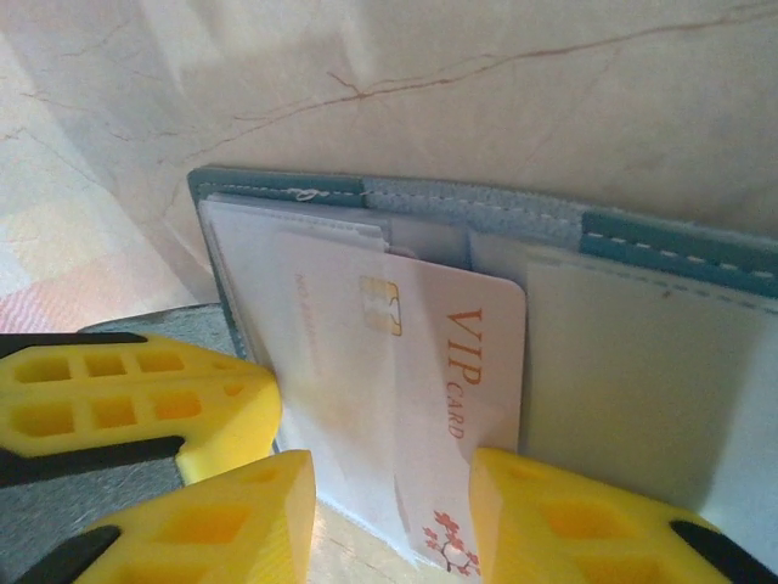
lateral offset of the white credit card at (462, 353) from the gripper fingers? right 13 millimetres
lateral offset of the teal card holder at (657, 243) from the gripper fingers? right 35 millimetres
